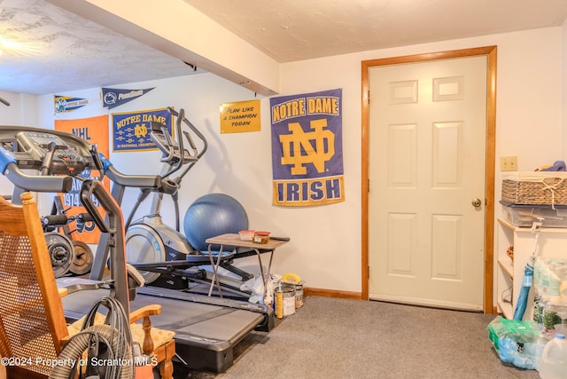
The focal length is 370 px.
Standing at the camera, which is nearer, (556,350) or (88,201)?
(88,201)

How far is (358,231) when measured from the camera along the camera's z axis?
3.43 m

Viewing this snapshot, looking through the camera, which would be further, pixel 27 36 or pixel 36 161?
pixel 27 36

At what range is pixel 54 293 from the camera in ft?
4.17

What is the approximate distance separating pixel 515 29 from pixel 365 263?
2.25 m

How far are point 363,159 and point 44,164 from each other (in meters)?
2.48

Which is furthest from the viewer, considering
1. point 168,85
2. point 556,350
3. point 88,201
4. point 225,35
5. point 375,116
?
point 168,85

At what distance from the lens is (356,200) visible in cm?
343

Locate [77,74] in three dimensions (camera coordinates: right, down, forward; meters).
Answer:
(-2.23, -1.24, 3.96)

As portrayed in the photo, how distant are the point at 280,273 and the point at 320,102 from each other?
1.74m

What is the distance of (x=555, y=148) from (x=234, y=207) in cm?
271

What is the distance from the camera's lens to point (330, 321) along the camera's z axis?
9.71 feet

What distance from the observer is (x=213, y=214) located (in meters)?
3.40

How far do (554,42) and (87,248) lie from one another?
4.74m

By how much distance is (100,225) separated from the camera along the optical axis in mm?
1642

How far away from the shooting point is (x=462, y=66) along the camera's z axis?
10.0 feet

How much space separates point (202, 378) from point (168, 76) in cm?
320

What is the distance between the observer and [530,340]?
7.32 feet

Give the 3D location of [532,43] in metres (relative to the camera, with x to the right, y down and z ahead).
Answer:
(1.95, -1.14, 2.86)

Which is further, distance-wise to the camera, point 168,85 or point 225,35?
point 168,85

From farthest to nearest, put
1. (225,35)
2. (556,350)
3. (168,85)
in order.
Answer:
(168,85), (225,35), (556,350)

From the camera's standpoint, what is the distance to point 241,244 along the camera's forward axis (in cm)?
294

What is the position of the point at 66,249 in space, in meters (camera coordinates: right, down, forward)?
(-1.92, 0.53, 3.24)
